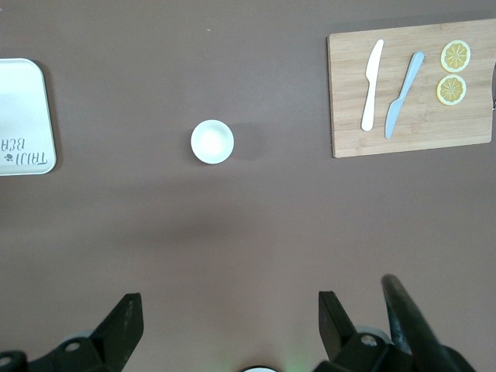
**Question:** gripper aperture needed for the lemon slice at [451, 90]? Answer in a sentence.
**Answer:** A grasp on the lemon slice at [451, 90] requires a jaw opening of about 59 mm.

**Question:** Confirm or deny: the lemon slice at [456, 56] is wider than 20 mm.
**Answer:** yes

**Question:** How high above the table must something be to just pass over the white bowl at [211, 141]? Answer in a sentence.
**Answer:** The top of the white bowl at [211, 141] is 70 mm above the table.

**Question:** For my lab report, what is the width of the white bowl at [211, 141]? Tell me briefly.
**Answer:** The white bowl at [211, 141] has a width of 77 mm.

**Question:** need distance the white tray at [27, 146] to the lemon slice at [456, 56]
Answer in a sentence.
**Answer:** Measured in 3D, the distance from the white tray at [27, 146] to the lemon slice at [456, 56] is 873 mm.

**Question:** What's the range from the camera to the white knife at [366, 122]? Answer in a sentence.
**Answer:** The distance between the lens and the white knife at [366, 122] is 600 mm.

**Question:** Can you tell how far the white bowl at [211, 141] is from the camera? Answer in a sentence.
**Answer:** The white bowl at [211, 141] appears at a camera distance of 556 mm.

